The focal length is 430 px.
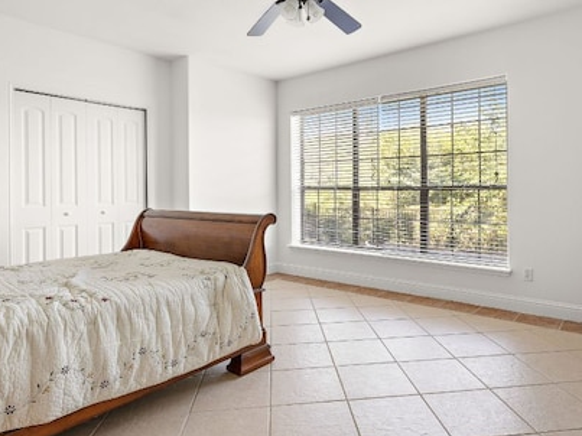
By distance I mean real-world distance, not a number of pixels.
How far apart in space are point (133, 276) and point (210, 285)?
42cm

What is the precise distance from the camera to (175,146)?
4872 mm

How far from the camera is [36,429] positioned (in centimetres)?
189

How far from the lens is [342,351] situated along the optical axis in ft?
9.84

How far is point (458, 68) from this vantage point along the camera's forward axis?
392 centimetres

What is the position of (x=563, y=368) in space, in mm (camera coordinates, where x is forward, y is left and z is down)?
(2548, -1673, 920)

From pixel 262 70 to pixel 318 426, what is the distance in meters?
4.12

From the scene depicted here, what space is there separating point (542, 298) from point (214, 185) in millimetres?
3518

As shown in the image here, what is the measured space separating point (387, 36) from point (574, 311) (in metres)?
2.90

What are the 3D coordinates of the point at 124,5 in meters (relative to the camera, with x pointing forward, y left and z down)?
(3.42, 1.30, -1.69)

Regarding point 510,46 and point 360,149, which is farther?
point 360,149

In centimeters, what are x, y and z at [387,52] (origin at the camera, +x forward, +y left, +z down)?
(439, -103, -176)

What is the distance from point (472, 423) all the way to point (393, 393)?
1.49 feet

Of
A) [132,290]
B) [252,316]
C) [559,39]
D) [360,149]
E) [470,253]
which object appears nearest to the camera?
[132,290]

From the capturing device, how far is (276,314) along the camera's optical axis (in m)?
3.92

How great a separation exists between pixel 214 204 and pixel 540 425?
12.5 feet

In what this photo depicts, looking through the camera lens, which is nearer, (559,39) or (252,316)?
(252,316)

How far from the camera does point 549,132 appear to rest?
11.2 feet

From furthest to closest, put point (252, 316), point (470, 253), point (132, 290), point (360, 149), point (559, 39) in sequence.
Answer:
1. point (360, 149)
2. point (470, 253)
3. point (559, 39)
4. point (252, 316)
5. point (132, 290)

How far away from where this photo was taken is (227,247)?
9.57 feet

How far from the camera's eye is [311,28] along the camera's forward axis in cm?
377

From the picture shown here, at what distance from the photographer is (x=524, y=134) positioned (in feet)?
11.7
